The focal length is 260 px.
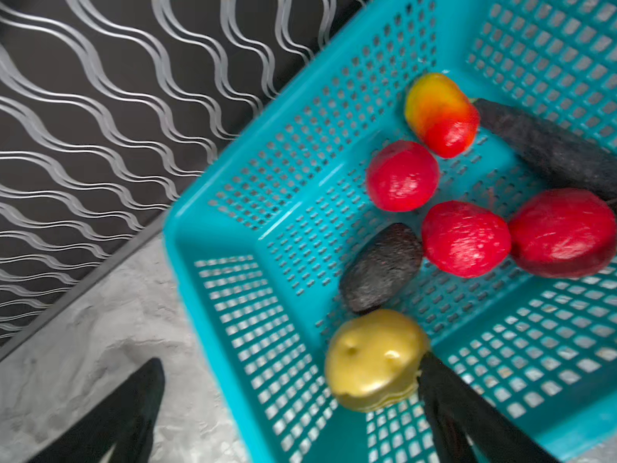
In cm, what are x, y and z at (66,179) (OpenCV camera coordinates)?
(-28.1, -5.7, 28.0)

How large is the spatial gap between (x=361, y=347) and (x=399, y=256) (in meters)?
0.075

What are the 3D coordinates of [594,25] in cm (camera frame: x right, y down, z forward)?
(18.3, -12.4, 17.5)

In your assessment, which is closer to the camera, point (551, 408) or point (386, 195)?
point (551, 408)

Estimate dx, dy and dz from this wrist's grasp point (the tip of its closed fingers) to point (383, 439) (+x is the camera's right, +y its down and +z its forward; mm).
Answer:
(61, 96, 104)

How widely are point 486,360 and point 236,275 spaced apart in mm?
215

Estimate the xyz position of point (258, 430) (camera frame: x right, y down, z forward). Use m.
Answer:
(-0.035, 0.126, 0.177)

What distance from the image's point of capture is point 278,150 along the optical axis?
9.29 inches

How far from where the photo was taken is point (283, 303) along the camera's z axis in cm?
28.1

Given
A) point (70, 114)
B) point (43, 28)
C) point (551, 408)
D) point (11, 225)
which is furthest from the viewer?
point (11, 225)

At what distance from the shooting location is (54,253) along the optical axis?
0.359 m

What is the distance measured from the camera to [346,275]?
237 millimetres

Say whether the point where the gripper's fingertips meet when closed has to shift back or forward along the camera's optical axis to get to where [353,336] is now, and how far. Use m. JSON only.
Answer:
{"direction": "forward", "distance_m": 0.124}

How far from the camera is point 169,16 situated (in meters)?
0.210

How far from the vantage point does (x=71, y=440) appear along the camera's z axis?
5.8 centimetres

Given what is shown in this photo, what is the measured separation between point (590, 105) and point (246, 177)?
0.888ft

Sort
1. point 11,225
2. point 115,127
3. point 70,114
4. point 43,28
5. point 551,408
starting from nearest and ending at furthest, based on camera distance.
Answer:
point 551,408
point 43,28
point 70,114
point 115,127
point 11,225

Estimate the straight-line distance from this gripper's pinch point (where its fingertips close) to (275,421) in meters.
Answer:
0.125

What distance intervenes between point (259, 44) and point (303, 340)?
29.5cm

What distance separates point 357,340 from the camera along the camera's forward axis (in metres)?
0.217

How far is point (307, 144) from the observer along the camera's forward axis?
0.815ft

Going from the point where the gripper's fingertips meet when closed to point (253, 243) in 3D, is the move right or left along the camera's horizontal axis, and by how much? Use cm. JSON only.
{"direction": "left", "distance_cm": 5.9}

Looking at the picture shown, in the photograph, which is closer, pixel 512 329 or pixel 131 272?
pixel 512 329

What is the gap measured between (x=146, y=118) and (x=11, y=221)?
20.7 centimetres

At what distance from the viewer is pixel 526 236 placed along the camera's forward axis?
193 millimetres

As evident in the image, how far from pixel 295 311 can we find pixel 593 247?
0.234 meters

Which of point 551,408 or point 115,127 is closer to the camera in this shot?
point 551,408
